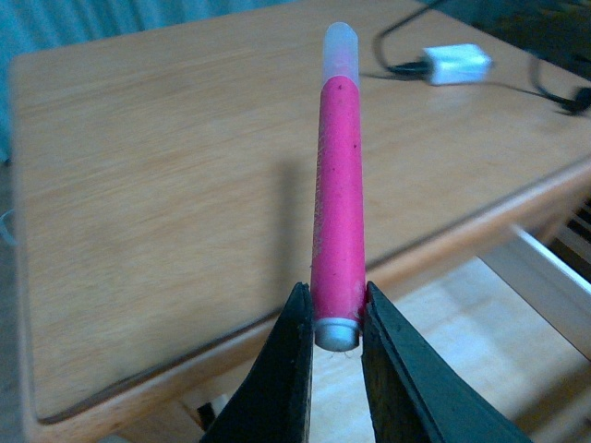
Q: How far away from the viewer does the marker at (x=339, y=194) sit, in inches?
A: 4.5 in
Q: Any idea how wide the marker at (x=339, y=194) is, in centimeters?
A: 1.5 cm
